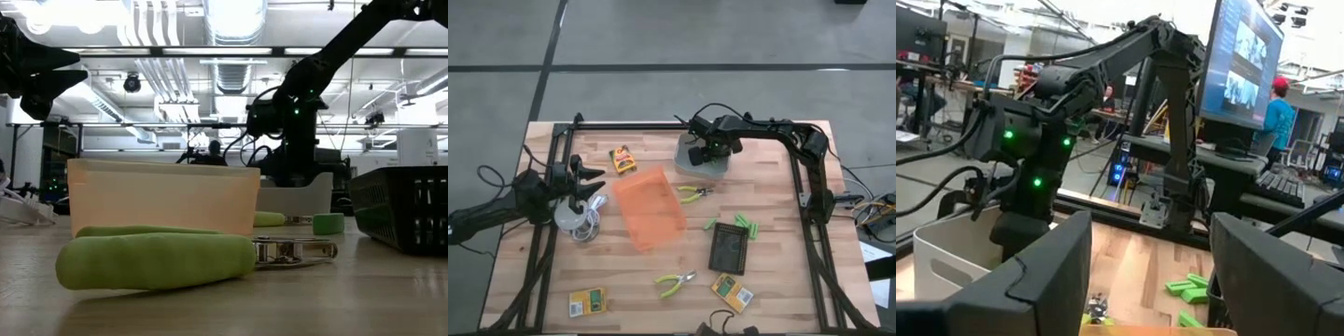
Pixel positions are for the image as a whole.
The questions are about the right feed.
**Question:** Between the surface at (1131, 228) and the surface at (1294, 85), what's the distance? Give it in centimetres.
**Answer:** The distance is about 442.6 cm.

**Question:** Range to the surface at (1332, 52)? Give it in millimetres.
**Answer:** Around 4250 mm.

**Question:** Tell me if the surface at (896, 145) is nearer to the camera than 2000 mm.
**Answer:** nope

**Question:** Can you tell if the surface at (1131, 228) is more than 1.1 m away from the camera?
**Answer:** nope

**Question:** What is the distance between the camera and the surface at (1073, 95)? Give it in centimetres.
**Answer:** Roughly 43.8 cm.

